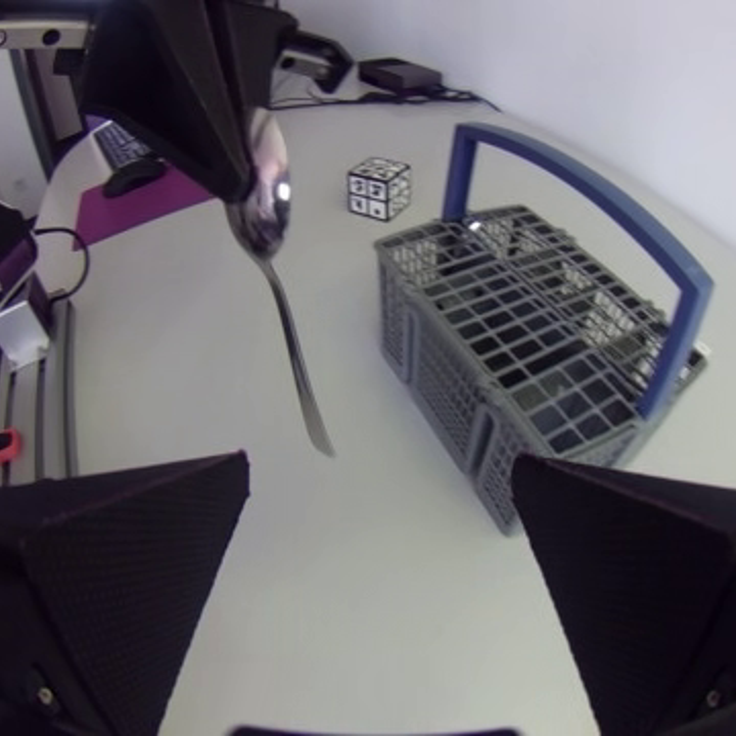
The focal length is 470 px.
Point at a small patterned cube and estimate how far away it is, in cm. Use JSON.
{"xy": [379, 176], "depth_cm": 55.4}
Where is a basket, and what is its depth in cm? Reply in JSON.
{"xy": [542, 360], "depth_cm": 26.4}
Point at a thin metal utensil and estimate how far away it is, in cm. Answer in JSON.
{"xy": [262, 213], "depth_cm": 11.0}
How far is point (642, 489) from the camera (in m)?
0.061
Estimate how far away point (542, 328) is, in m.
0.287
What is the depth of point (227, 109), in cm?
10.5
